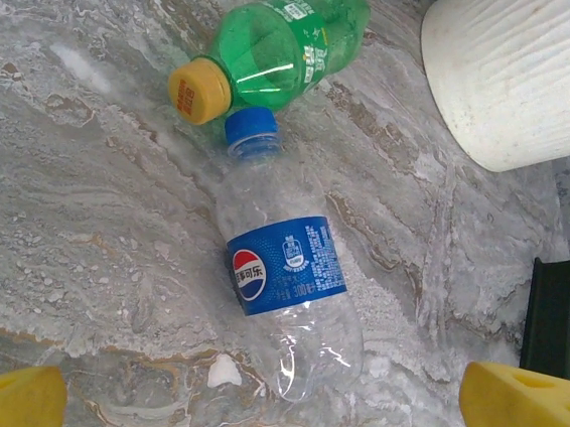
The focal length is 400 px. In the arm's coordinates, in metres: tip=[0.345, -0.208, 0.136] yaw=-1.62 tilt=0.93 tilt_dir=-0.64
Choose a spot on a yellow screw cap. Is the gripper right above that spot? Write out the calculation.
Yellow screw cap: at (199, 86)
Spot straight below the gripper: (111, 369)
Gap right in the picture ≈ 0.015 m
Gap up in the picture ≈ 0.133 m
Picture right, in the arm's axes = (cos(yaw), sin(yaw)) = (cos(-1.62), sin(-1.62)) = (-0.049, -0.999)
Picture up, in the arm's axes = (-sin(yaw), cos(yaw)) = (0.999, -0.049)
Move = gap right · picture right + gap up · picture up = 0.015 · (-0.049, -0.999) + 0.133 · (0.999, -0.049) = (0.132, -0.022) m
Target = tip + move = (0.345, -0.208) + (0.132, -0.022) = (0.477, -0.230) m
Distance to move = √(0.132² + (-0.022)²) = 0.134 m
Lined up (within 0.02 m)? 0.134 ≥ 0.02, so no
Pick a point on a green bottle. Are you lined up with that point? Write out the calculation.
Green bottle: at (277, 43)
Spot straight below the gripper: (111, 369)
Gap right in the picture ≈ 0.052 m
Gap up in the picture ≈ 0.166 m
Picture right, in the arm's axes = (cos(yaw), sin(yaw)) = (cos(-1.62), sin(-1.62)) = (-0.049, -0.999)
Picture up, in the arm's axes = (-sin(yaw), cos(yaw)) = (0.999, -0.049)
Move = gap right · picture right + gap up · picture up = 0.052 · (-0.049, -0.999) + 0.166 · (0.999, -0.049) = (0.163, -0.060) m
Target = tip + move = (0.345, -0.208) + (0.163, -0.060) = (0.508, -0.268) m
Distance to move = √(0.163² + (-0.060)²) = 0.174 m
Lined up (within 0.02 m)? 0.174 ≥ 0.02, so no
